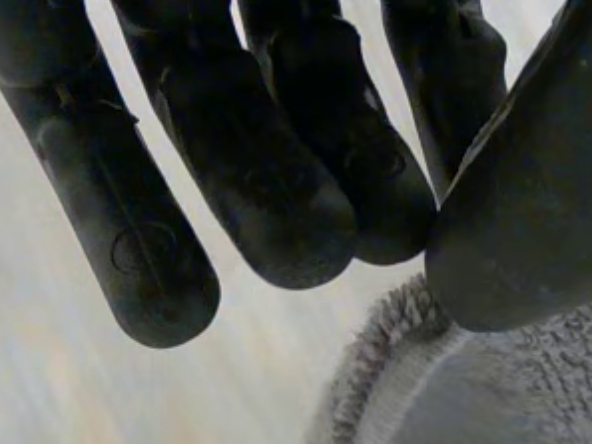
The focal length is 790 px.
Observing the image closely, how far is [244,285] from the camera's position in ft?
1.983

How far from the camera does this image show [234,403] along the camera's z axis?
0.574 metres

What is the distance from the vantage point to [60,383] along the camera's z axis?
0.575 metres

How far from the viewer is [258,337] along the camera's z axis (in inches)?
23.27

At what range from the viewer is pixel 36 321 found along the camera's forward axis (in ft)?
1.937

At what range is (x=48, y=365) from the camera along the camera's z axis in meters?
0.580

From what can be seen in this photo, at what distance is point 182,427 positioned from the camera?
1.859 feet

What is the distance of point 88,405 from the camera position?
570 millimetres
